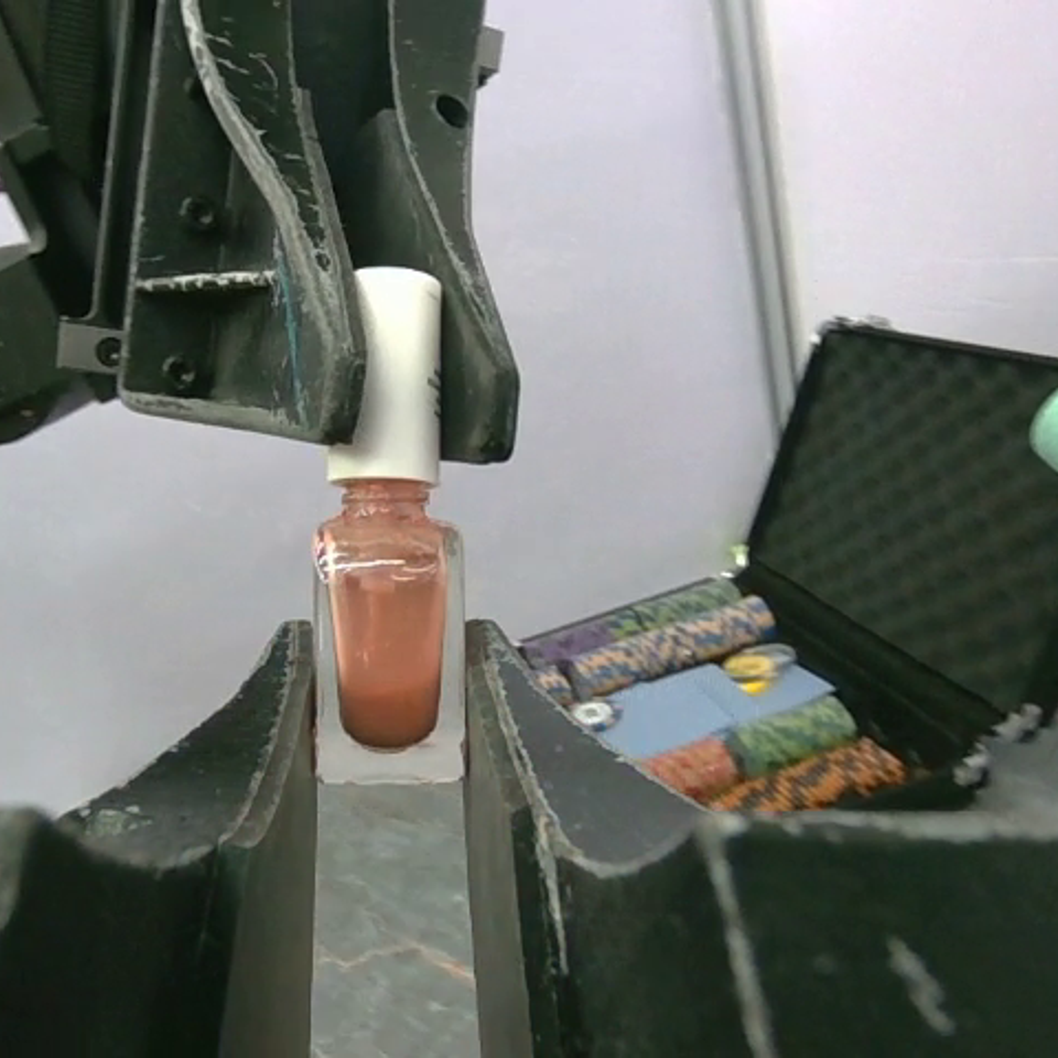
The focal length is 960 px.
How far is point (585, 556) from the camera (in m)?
0.910
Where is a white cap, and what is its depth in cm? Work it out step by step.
Position in the image: (395, 435)
Opposite edges: (384, 476), (388, 266)
Apparent span = √((388 − 384)² + (476 − 266)²) = 210 px
Actual span ≈ 2.9 cm
Distance = focal length × actual span ÷ apparent span = 960 × 2.9 ÷ 210 = 13.3 cm
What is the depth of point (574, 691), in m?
0.680
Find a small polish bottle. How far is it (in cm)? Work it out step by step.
Position in the image: (389, 556)
Opposite edges: (382, 267), (392, 781)
Apparent span = √((392 − 382)² + (781 − 267)²) = 514 px
Actual span ≈ 6.8 cm
Distance = focal length × actual span ÷ apparent span = 960 × 6.8 ÷ 514 = 12.7 cm
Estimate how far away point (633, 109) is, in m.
0.822
